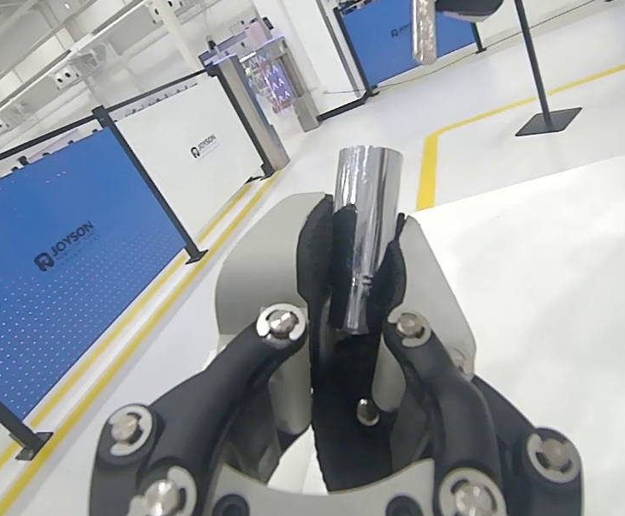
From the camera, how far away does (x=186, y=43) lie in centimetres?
523.8

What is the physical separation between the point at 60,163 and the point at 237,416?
103.69 inches

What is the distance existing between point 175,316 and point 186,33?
4.65 meters

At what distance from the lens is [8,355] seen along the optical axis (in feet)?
6.21

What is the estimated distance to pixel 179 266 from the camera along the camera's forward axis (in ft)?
10.12

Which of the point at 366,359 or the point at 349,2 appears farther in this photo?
the point at 349,2

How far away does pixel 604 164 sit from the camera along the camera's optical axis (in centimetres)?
55.8

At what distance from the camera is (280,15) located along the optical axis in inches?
180.74

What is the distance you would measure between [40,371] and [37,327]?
0.21 metres

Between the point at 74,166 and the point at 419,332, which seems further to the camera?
the point at 74,166

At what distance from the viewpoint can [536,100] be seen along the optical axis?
8.425 ft

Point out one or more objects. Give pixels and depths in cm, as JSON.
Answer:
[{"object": "lock", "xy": [362, 182], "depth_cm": 11.1}]

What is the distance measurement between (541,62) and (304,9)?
105.25 inches

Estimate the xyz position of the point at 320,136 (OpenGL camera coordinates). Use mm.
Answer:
(93, 1398, -4658)

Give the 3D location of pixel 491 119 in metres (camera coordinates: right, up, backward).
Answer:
(1.221, 0.937, -2.677)

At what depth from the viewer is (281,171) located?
4.12 m

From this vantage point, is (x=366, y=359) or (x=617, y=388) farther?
(x=617, y=388)

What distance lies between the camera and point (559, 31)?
373.2cm
